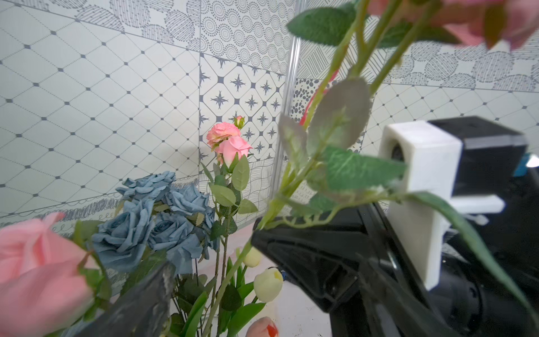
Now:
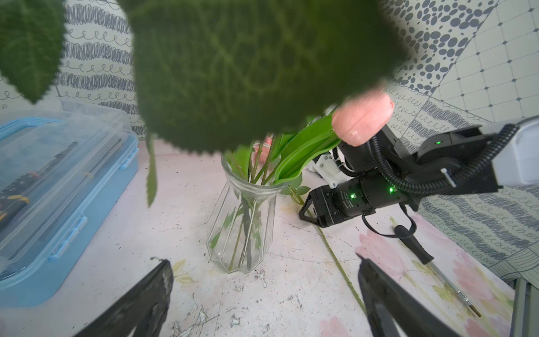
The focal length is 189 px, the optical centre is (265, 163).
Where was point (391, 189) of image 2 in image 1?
moved
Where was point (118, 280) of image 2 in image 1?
out of view
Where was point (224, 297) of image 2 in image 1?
out of view
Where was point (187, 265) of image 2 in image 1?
out of view
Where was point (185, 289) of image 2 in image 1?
out of view
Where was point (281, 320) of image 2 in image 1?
out of view
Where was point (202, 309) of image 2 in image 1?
out of view
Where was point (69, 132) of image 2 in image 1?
out of view
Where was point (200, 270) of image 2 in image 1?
out of view
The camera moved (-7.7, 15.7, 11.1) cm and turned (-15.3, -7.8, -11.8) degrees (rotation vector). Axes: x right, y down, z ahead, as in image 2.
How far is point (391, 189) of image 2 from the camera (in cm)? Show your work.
Same point in image 1: it moved, so can't triangulate
Depth ≈ 26.4 cm
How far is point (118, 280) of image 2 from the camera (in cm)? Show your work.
Same point in image 1: out of view, so can't triangulate
Depth ≈ 26.0 cm
